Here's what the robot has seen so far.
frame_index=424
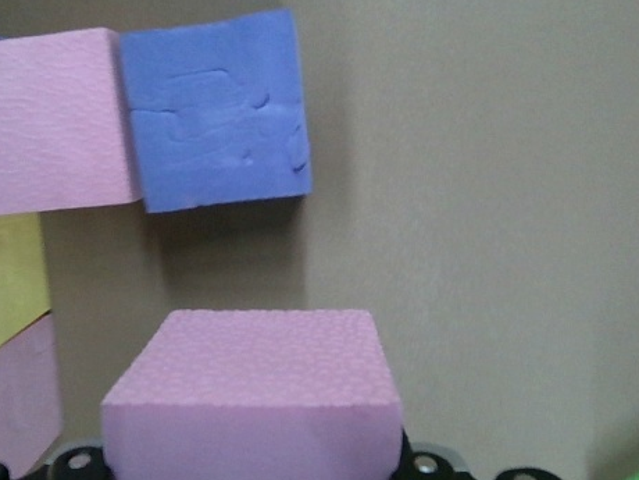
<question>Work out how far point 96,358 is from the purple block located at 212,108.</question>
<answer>I get 14.9 centimeters.</answer>
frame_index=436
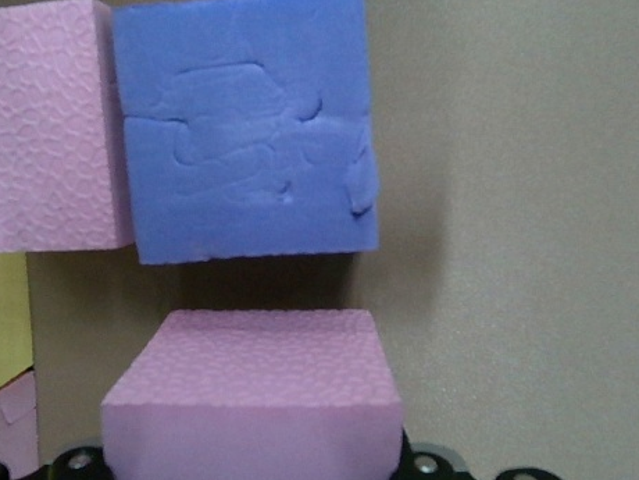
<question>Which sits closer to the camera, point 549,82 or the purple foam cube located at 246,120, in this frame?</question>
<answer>Closer: the purple foam cube located at 246,120</answer>
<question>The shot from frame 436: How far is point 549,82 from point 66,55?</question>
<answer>Looks like 14.1 centimeters.</answer>
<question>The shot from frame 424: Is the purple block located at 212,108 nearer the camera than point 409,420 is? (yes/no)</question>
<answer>Yes.</answer>
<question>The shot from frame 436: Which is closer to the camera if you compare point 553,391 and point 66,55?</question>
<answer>Point 66,55.</answer>
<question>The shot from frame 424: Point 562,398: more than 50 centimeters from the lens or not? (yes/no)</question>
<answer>No.</answer>
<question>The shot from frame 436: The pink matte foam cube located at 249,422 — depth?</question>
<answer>That's 10.9 centimeters.</answer>
